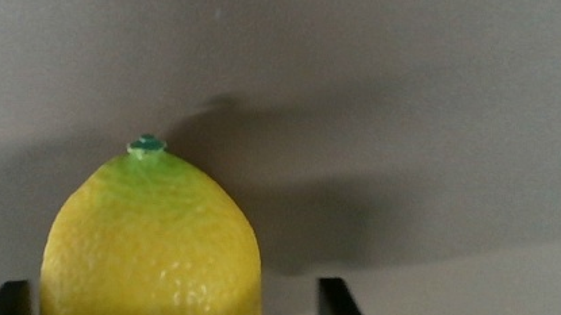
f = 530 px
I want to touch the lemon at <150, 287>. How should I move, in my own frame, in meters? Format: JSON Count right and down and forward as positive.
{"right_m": -0.003, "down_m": -0.021, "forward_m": -0.041}

